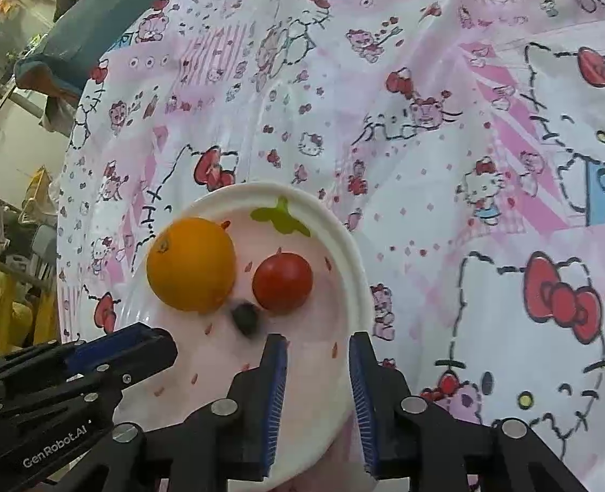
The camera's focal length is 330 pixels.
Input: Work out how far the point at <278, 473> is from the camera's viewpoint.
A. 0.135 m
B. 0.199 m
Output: A. 0.135 m
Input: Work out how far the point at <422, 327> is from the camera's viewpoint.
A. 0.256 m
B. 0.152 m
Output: B. 0.152 m
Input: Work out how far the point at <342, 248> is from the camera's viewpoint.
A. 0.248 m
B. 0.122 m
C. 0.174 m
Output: C. 0.174 m
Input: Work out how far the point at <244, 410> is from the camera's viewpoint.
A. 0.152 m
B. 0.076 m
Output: B. 0.076 m
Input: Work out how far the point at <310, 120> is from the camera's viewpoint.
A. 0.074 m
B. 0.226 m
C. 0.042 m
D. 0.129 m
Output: B. 0.226 m
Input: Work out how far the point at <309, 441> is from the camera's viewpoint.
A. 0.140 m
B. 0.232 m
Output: A. 0.140 m
